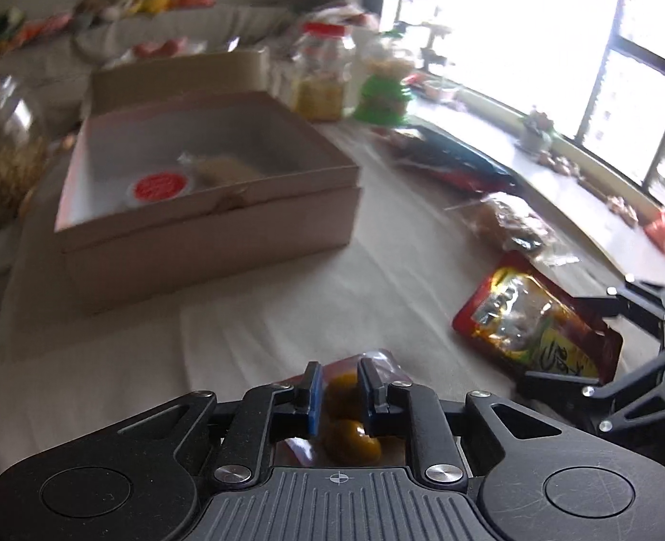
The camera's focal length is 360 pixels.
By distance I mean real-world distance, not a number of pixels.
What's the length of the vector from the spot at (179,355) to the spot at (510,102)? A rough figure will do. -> 334 cm
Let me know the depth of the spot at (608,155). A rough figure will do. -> 206 cm
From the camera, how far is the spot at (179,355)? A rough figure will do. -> 18 cm
